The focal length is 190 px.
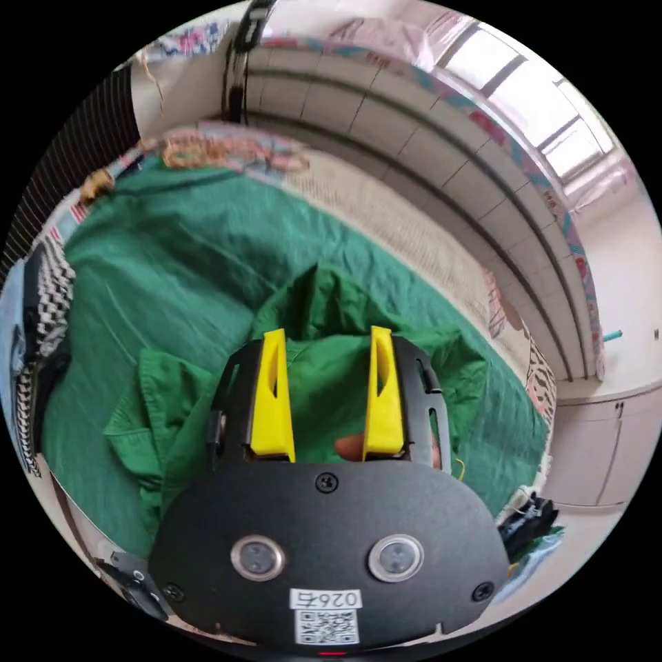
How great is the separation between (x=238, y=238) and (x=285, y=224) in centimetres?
8.6

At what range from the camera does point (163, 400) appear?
19.0 centimetres

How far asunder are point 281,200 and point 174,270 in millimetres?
243

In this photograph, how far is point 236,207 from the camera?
0.962ft

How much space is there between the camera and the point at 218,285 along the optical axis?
283 mm

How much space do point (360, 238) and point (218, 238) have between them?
10.11 inches

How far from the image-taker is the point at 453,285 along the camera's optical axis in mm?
481

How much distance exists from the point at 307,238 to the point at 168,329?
0.273 m

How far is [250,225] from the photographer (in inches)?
11.43

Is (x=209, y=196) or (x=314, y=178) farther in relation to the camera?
(x=314, y=178)

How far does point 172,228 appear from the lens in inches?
10.41

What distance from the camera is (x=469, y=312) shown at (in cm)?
48.4

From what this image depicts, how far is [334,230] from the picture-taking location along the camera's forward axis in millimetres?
331

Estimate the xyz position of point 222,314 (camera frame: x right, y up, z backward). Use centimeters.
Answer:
(-17.5, 3.5, -27.6)

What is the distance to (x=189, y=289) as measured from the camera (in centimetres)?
26.9

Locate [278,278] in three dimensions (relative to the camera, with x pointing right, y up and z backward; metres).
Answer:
(-0.088, 0.092, -0.292)

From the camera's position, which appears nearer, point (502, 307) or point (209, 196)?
point (209, 196)

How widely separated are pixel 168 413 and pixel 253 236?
297 millimetres

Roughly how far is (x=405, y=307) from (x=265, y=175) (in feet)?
1.435

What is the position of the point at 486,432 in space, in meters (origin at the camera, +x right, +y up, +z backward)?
(0.347, -0.217, -0.330)
